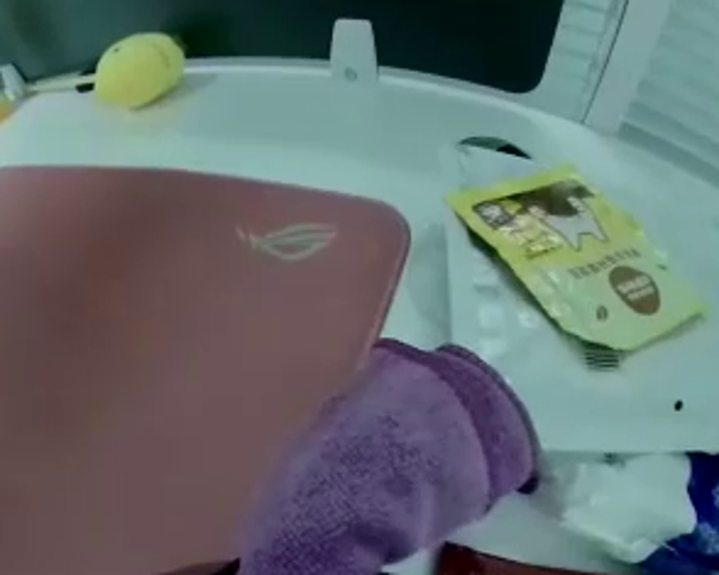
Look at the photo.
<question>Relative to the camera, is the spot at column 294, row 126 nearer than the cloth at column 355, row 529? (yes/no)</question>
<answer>No.</answer>
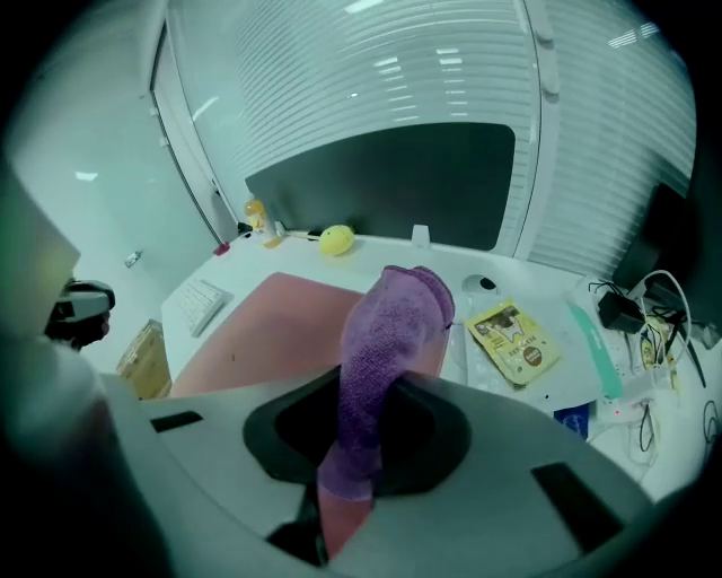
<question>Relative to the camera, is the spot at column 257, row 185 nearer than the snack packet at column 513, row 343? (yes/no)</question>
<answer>No.</answer>
